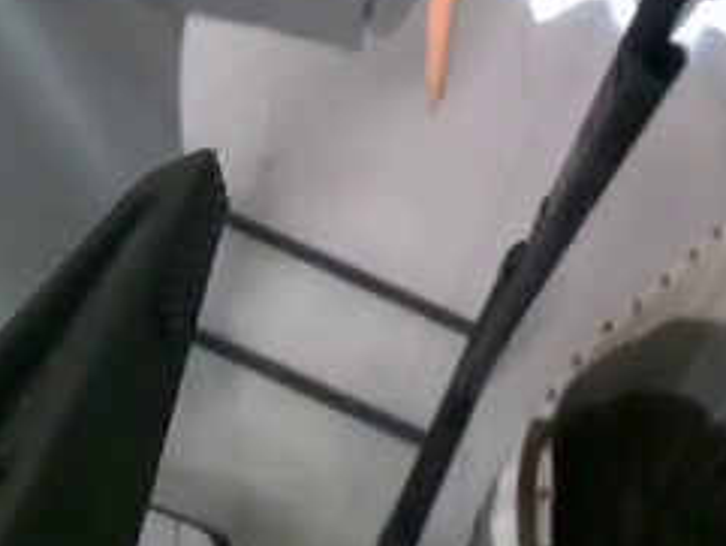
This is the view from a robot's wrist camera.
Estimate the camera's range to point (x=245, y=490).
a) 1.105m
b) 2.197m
a)
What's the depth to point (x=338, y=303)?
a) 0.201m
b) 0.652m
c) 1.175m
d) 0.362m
c)
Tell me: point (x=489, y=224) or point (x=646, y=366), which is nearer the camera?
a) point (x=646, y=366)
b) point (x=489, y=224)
a)
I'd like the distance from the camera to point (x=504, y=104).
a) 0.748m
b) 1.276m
b)
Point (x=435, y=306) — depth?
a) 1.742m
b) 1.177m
b)
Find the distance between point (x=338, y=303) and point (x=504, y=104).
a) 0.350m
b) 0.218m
a)
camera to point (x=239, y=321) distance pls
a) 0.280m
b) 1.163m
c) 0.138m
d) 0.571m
b)
